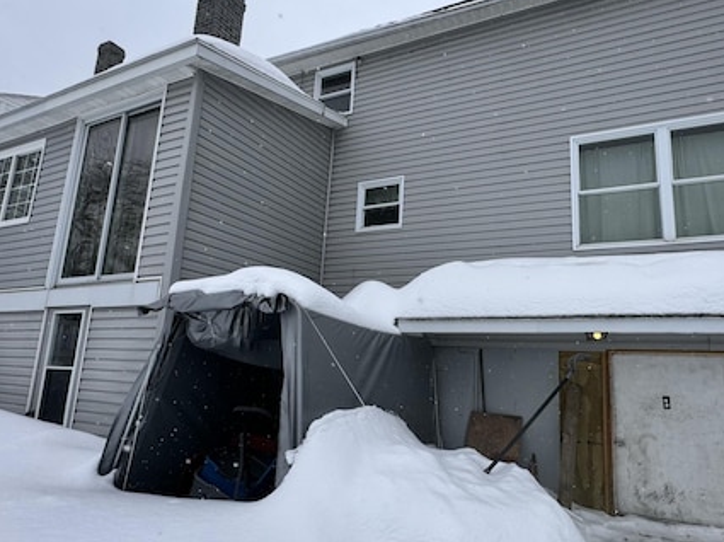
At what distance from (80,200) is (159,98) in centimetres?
220

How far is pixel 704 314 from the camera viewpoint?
4.68 m

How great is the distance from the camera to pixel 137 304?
7150 millimetres

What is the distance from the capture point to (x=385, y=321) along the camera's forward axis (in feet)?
22.1

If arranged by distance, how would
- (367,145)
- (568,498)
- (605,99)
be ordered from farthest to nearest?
(367,145)
(605,99)
(568,498)

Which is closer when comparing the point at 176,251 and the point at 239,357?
the point at 239,357

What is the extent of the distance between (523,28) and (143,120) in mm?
6384

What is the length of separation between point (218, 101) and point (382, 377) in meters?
4.83

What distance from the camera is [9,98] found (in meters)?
17.7

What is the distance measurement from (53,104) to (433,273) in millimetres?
6742

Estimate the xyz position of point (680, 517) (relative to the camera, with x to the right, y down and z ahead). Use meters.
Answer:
(3.85, 2.99, 5.35)

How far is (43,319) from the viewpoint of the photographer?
27.4 ft

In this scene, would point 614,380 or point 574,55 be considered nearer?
point 614,380

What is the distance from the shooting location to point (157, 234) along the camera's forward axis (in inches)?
287

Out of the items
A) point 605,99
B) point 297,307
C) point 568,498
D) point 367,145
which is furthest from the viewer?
point 367,145

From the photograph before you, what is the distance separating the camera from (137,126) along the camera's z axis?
8.41m

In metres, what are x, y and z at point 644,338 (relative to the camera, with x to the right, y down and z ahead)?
(3.72, 0.89, 5.94)

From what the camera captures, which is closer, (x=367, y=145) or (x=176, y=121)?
(x=176, y=121)

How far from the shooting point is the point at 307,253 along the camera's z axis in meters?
9.02

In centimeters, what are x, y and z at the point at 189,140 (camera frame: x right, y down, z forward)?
(-234, -181, 734)

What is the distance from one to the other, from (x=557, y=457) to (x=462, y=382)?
5.53ft

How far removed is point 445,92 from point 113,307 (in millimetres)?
6303

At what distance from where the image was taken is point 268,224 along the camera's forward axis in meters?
8.31
